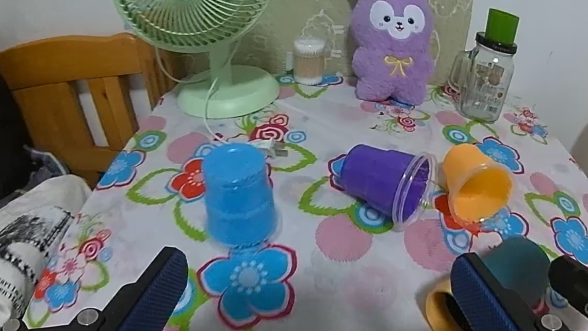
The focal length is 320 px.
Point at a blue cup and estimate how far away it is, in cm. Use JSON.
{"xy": [238, 196], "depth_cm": 24.4}
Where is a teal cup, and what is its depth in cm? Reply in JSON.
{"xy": [518, 269], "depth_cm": 20.1}
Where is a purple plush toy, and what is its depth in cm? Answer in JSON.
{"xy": [394, 39], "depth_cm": 46.2}
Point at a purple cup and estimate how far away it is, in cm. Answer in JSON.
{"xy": [381, 184], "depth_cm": 28.4}
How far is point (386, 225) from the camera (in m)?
0.308
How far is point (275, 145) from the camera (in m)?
0.402
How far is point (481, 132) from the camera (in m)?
0.461
